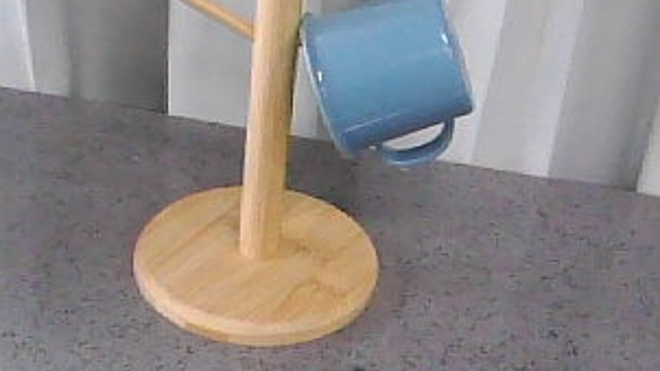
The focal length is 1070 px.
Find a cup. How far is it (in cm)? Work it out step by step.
Pixel: (387, 77)
Edges: (318, 101), (464, 63)
Size in the image = sqrt((464 - 318)**2 + (101 - 63)**2) = 151 px
Real size ~ 6.9 cm
Depth = focal length * real size / size in the image = 1070 * 6.9 / 151 = 48.9 cm
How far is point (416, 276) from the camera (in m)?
0.600
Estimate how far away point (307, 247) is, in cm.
59.2
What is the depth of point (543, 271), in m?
0.616
